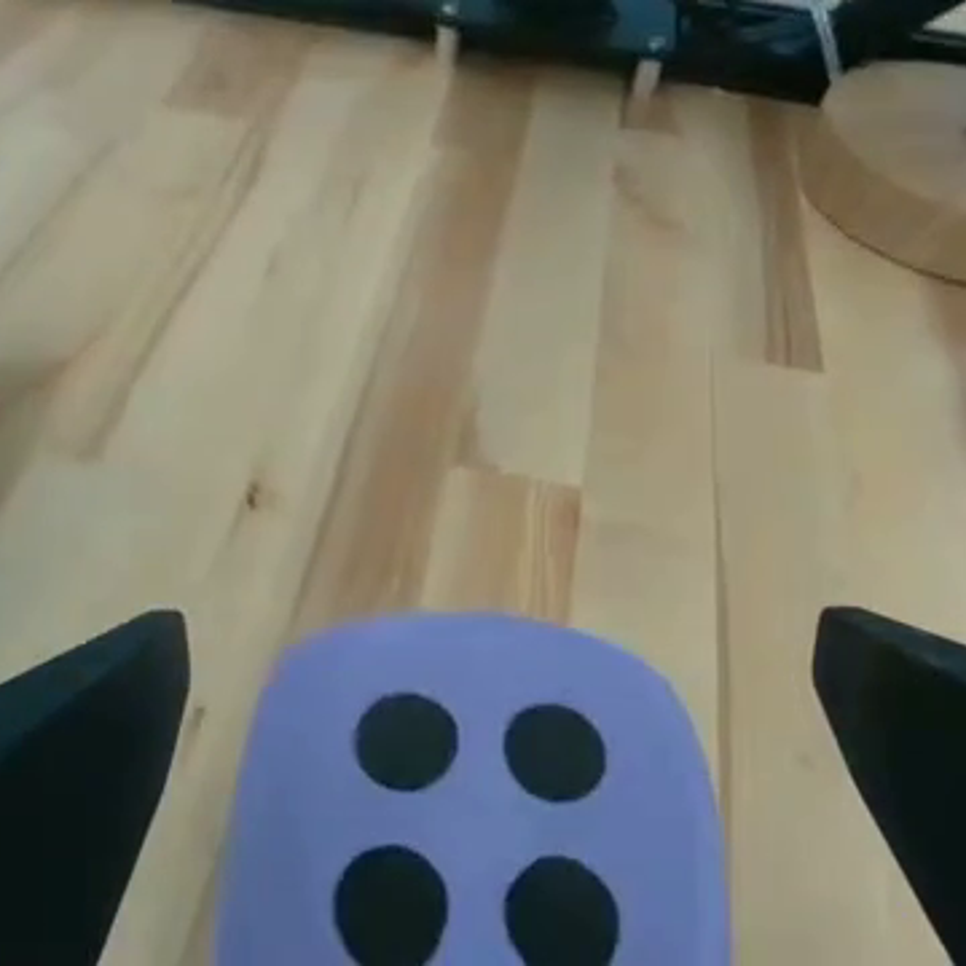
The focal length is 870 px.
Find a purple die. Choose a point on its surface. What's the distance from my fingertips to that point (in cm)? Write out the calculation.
Where the fingertips would meet: pixel (515, 643), depth: about 11.0 cm
Purple die: pixel (478, 827), depth: about 13.6 cm
Ahead = object depth - fingertip depth = 13.6 - 11.0 = 2.6 cm
Right of the fingertips: about -0.3 cm
Down from the fingertips: about 3.4 cm
Total distance = sqrt(ahead^2 + right^2 + down^2) = sqrt(2.6^2 + (-0.3)^2 + 3.4^2) = 4.3 cm
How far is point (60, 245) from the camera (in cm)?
34.3
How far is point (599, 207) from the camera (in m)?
0.385
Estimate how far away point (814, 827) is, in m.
0.221
